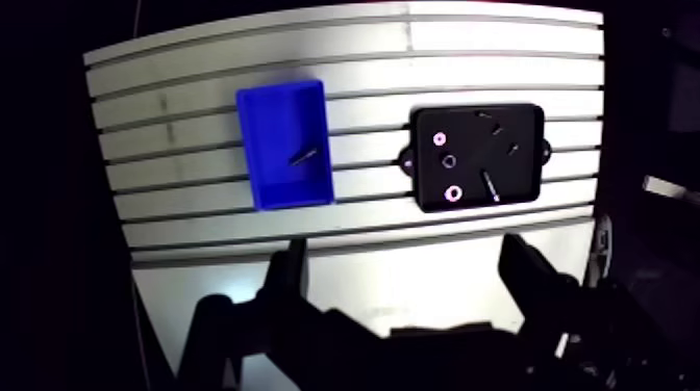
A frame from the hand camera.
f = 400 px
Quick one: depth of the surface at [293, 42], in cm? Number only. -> 49.5
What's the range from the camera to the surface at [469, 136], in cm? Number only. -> 54.3
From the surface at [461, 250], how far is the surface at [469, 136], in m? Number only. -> 0.179
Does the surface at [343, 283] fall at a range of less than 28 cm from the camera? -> Nope
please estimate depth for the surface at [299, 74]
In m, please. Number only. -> 0.511
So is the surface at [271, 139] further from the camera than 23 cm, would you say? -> Yep
